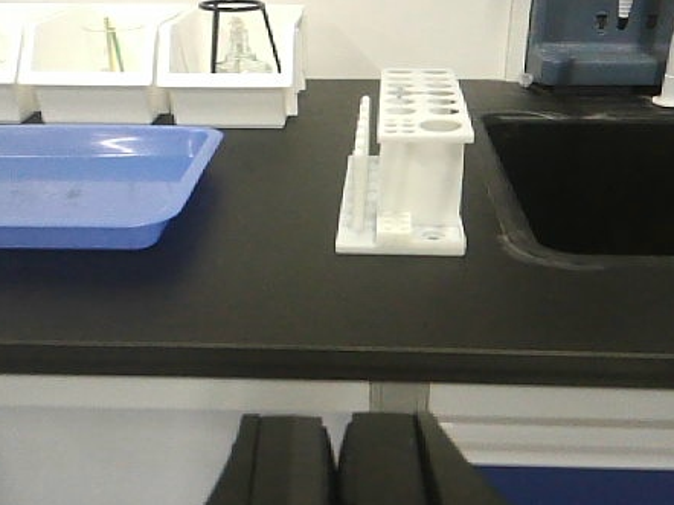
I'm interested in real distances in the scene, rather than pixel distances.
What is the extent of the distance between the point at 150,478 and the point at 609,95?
800 mm

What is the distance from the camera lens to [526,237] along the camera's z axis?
2.006 feet

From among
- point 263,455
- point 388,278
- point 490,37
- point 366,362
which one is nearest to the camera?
point 263,455

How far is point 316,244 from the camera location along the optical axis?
0.602 meters

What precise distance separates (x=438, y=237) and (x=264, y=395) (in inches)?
7.55

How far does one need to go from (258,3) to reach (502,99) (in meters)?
0.342

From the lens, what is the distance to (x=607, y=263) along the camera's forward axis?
0.570 m

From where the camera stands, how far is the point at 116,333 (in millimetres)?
484

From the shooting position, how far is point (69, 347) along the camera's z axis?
1.557ft

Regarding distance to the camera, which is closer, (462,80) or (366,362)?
(366,362)

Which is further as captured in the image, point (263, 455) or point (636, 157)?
point (636, 157)

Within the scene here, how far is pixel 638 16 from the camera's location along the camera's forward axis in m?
1.062

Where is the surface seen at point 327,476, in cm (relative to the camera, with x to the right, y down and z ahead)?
(-0.1, 3.1, 10.3)

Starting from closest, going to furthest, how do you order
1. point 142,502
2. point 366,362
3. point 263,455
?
point 263,455
point 366,362
point 142,502

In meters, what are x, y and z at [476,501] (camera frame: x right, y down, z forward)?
(0.017, 0.031, 0.094)

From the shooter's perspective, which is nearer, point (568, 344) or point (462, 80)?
point (568, 344)

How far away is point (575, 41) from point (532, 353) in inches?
29.52

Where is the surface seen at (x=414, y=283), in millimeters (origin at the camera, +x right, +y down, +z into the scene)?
(55, 22, 542)

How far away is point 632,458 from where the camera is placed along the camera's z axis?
0.514 meters

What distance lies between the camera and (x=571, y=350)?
0.461 m

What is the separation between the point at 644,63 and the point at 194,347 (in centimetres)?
78.9

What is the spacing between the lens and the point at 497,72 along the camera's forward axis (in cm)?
113.8

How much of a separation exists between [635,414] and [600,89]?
2.109ft
